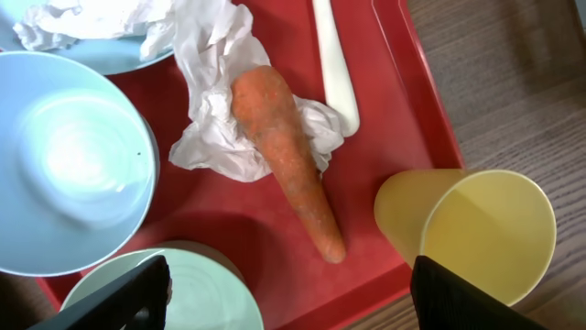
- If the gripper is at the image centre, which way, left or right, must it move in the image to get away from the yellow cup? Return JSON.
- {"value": "left"}
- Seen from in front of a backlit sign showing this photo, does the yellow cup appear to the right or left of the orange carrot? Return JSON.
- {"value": "right"}
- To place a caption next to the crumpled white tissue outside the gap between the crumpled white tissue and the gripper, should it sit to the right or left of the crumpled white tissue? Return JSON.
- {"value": "left"}
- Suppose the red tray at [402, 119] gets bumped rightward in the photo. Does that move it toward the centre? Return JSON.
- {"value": "no"}
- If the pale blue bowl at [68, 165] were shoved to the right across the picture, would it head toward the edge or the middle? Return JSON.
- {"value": "the middle"}
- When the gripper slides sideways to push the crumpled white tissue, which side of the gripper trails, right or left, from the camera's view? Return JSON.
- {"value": "right"}
